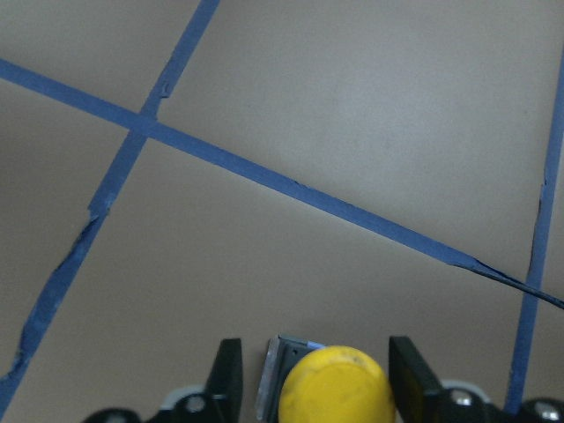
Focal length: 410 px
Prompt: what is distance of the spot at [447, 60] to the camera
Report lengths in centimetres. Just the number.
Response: 26.6

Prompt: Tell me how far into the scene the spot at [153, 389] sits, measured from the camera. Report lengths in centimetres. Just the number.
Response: 18.7

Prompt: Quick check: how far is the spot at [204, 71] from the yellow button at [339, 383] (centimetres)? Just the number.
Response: 17.9

